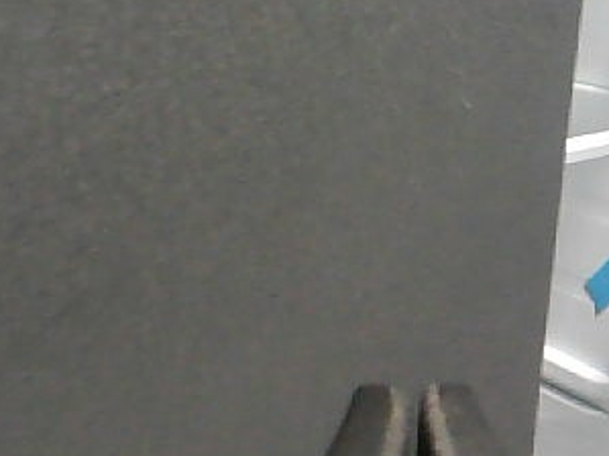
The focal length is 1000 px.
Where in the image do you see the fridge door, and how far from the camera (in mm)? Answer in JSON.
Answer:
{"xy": [170, 92], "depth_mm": 201}

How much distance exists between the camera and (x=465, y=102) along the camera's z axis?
272 mm

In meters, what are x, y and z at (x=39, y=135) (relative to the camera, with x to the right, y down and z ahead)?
(-0.046, -0.017, 0.183)

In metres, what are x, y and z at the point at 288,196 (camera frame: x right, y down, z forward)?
(-0.004, -0.007, 0.236)

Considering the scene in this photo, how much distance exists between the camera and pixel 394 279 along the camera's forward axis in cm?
27.4

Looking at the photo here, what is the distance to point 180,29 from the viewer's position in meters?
0.20

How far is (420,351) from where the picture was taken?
291 mm

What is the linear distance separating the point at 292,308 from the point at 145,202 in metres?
0.06

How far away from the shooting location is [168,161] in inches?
8.14

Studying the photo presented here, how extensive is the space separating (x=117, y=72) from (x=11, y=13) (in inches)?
0.94

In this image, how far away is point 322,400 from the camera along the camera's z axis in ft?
0.88

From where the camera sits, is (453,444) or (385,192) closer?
(453,444)

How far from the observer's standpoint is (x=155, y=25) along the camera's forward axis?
19.4cm

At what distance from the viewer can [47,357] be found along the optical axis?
20.0 centimetres

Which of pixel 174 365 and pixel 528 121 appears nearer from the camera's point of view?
pixel 174 365

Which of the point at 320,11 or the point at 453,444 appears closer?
the point at 453,444

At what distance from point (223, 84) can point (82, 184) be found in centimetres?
3.7

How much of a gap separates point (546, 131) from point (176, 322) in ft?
0.46
